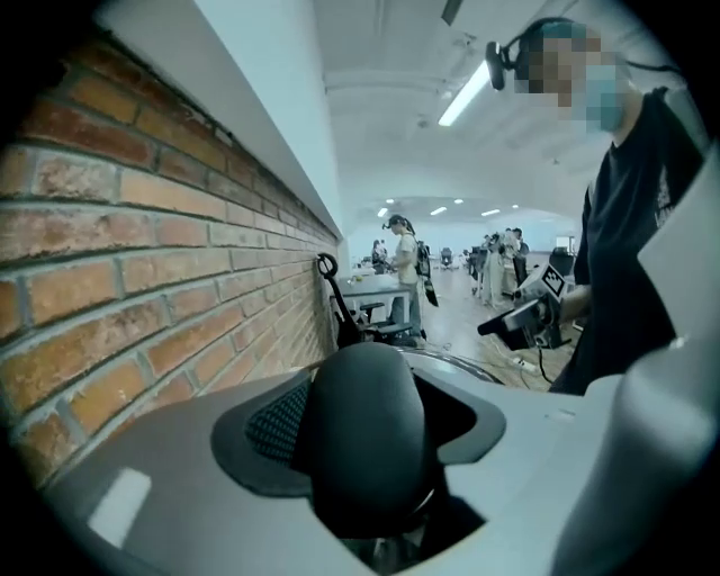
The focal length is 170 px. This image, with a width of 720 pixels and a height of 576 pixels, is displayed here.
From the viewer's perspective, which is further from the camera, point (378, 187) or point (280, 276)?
point (378, 187)

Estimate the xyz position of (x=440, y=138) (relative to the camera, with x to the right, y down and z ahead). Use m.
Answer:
(1.451, -2.668, 2.260)

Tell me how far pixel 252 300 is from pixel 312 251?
760 millimetres

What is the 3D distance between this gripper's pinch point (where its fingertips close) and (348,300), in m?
1.569

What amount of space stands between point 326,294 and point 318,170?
985mm

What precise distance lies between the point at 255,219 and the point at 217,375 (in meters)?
0.417

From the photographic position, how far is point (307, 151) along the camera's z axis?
1.692 feet

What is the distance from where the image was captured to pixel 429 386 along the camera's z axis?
8.6cm

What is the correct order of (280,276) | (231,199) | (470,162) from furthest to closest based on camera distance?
(470,162), (280,276), (231,199)

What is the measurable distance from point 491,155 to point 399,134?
186.2cm

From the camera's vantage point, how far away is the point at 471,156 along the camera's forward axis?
2.356 metres

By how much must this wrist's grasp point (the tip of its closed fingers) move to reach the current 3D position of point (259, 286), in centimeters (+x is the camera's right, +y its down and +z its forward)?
(-29.3, -6.1, 33.7)

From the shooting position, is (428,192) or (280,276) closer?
(280,276)

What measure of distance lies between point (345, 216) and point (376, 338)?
2.332 meters

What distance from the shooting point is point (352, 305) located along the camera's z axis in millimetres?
1704

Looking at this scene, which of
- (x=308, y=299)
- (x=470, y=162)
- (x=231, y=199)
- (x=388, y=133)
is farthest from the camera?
(x=470, y=162)

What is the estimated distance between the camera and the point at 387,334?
3.657 feet

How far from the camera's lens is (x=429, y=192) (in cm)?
270.6

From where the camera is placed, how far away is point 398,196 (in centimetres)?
273.4

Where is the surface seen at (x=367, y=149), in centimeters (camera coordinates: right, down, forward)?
(15.1, -244.9, 247.8)

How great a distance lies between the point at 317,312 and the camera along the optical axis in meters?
1.111

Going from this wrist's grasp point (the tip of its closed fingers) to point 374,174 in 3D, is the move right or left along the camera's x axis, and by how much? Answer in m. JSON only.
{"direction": "right", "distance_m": 0.260}

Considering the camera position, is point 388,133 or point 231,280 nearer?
point 231,280

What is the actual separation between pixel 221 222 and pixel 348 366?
39.7 cm

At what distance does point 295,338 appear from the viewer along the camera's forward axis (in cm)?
67.1

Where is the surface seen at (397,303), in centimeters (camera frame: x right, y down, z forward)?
(40.9, 15.1, 175.2)

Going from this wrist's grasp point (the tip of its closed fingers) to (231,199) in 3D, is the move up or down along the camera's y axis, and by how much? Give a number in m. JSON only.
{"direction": "up", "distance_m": 0.266}
